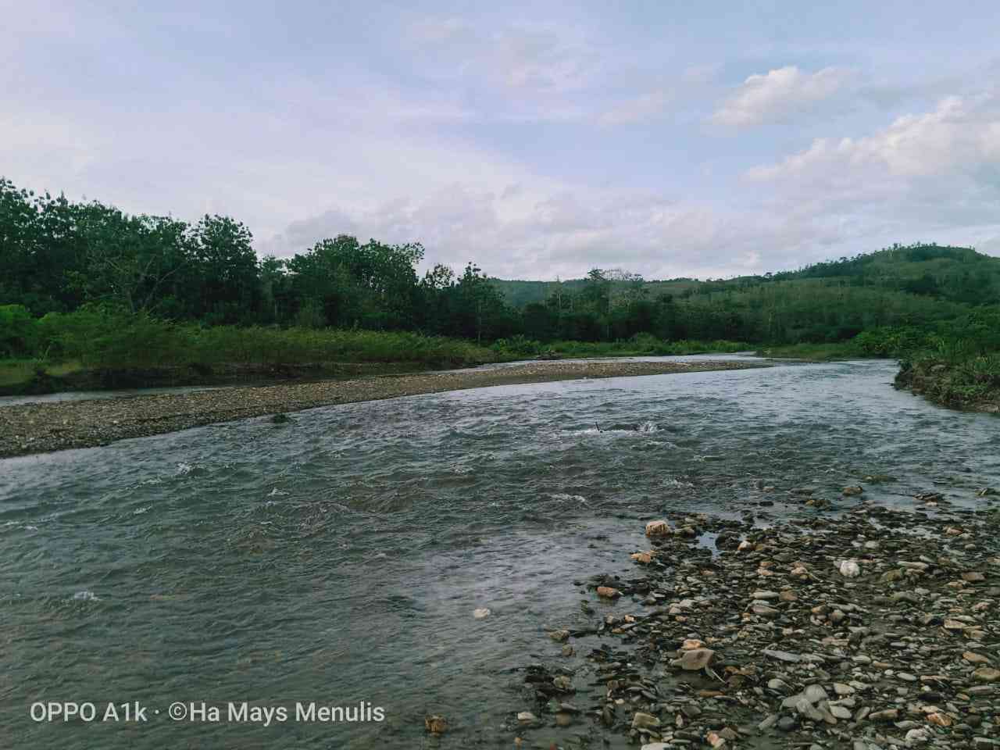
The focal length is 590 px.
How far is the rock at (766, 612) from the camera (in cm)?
632.8
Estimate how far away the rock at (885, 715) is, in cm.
446.5
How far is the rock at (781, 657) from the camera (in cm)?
543.8
